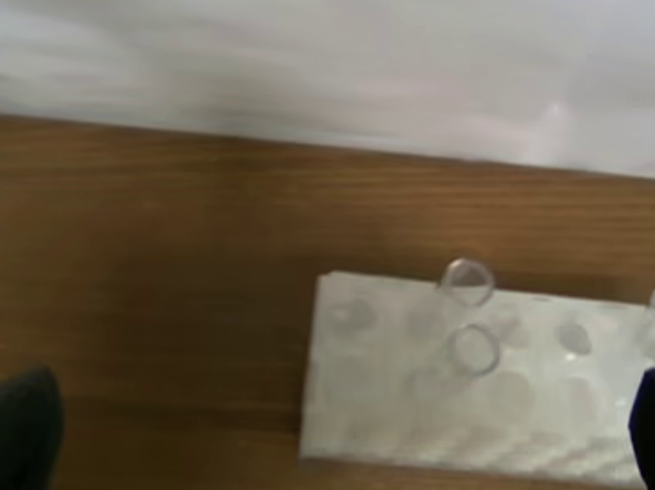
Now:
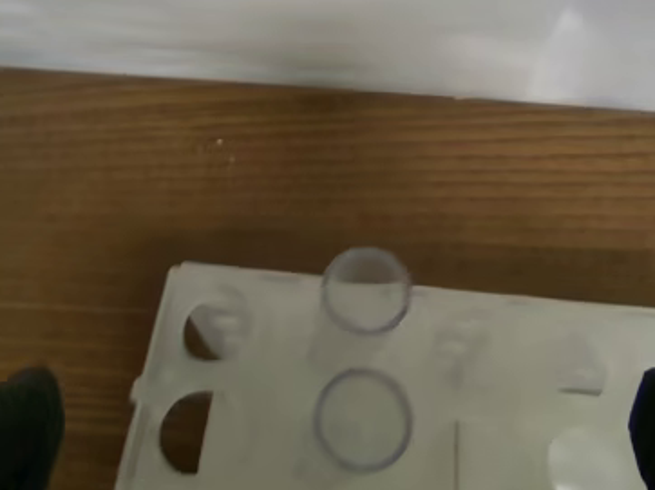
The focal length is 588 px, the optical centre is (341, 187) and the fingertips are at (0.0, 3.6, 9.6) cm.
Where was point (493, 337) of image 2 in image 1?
[522, 320]
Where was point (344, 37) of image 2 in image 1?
[387, 112]
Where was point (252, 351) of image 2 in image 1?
[379, 330]
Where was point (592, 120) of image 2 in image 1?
[569, 179]
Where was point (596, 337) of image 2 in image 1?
[584, 321]
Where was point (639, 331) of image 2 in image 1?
[610, 317]
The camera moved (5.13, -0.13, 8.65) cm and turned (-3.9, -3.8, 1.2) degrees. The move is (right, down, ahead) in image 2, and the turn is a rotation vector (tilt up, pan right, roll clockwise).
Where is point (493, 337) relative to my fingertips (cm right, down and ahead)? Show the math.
In image 1: (522, 320)
Lens distortion: small
Corrected for the turn = (522, 320) rotated by (3.9, 3.8, -1.2) degrees = (565, 277)
Disparity in x = 565 - 493 = 72 px
Pixels from centre = 565 - 341 = 224 px
Depth = (focal length × move right - pixels from centre × move ahead) / disparity = (588 × 5.13 - 224 × 8.65) / 72 = (3016.44 - 1937.6) / 72 = 1078.84 / 72 = 15.0 cm
Right of the camera = (x - centre x) × depth / focal length = (493 - 341) × 15.0 / 588 = 3.9 cm
Down from the camera = (y - centre y) × depth / focal length = (337 - 187) × 15.0 / 588 = 3.8 cm
From the fingertips = (right, down, depth) - fingertips = (3.9, 3.8, 15.0) - (0.0, 3.6, 9.6) = (3.9, 0.2, 5.4) cm
If I closed now, would that point be between the fingertips? no
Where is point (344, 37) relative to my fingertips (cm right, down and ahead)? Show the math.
In image 1: (387, 112)
Lens distortion: small
Corrected for the turn = (387, 112) rotated by (3.9, 3.8, -1.2) degrees = (425, 69)
Disparity in x = 425 - 344 = 81 px
Pixels from centre = 425 - 341 = 84 px
Depth = (focal length × move right - pixels from centre × move ahead) / disparity = (588 × 5.13 - 84 × 8.65) / 81 = (3016.44 - 726.6) / 81 = 2289.84 / 81 = 28.3 cm
Right of the camera = (x - centre x) × depth / focal length = (344 - 341) × 28.3 / 588 = 0.1 cm
Down from the camera = (y - centre y) × depth / focal length = (37 - 187) × 28.3 / 588 = -7.2 cm
From the fingertips = (right, down, depth) - fingertips = (0.1, -7.2, 28.3) - (0.0, 3.6, 9.6) = (0.1, -10.8, 18.7) cm
If I closed now, would that point be between the fingertips? no
